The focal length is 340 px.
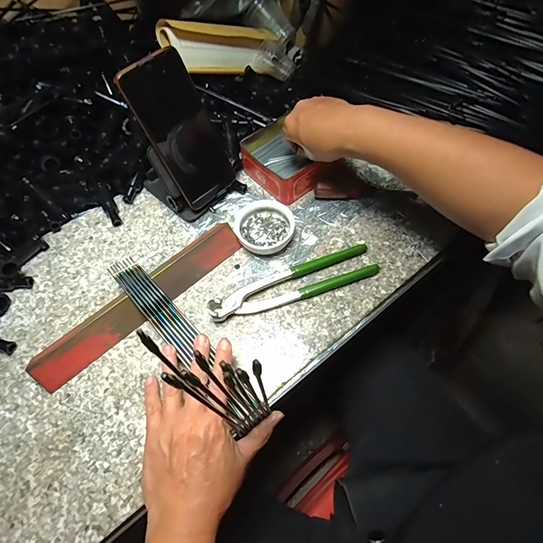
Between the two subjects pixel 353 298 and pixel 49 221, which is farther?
pixel 49 221

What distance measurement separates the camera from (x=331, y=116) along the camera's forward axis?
0.37 m

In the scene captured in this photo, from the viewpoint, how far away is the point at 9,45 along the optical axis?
0.42 metres

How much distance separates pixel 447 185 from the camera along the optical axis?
32.8 cm

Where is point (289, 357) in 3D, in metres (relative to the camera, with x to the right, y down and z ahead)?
(0.019, 0.090, 0.362)

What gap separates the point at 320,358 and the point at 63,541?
0.913 feet

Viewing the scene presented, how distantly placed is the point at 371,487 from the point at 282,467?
716 mm

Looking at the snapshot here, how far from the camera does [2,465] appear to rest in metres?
0.33

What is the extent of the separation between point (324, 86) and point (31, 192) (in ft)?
1.56

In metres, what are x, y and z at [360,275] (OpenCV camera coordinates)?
(0.105, 0.005, 0.403)

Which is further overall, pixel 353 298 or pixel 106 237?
pixel 106 237

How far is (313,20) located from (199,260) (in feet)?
1.61

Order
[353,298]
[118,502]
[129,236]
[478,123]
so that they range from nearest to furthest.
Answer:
[118,502] → [353,298] → [129,236] → [478,123]

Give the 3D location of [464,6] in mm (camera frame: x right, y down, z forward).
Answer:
(281, -387, 500)

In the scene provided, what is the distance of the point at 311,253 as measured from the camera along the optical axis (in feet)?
1.40

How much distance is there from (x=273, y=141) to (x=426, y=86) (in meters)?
0.26

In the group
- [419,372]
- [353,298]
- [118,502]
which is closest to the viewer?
[118,502]

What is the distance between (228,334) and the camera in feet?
1.24

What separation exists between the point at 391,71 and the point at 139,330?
1.749 ft

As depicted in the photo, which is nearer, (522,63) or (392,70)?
(522,63)

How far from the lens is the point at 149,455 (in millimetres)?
300

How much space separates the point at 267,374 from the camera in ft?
1.16

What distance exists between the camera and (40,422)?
0.34 metres
